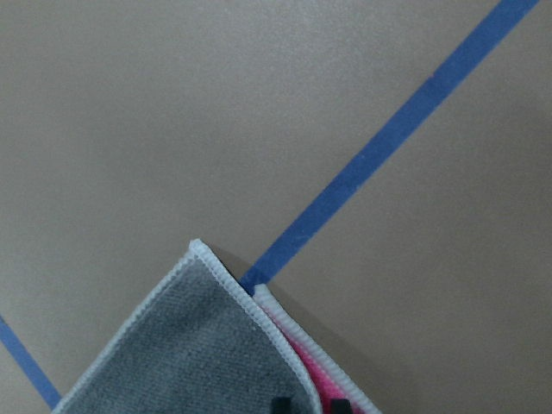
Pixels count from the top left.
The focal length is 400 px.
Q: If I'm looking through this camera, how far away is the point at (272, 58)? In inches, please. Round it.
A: 7 in
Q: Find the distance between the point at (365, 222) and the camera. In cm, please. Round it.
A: 16 cm
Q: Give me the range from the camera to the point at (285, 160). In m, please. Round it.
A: 0.17 m
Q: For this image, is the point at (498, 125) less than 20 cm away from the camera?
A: Yes
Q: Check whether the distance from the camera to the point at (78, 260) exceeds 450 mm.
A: No
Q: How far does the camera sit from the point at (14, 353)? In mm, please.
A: 214 mm
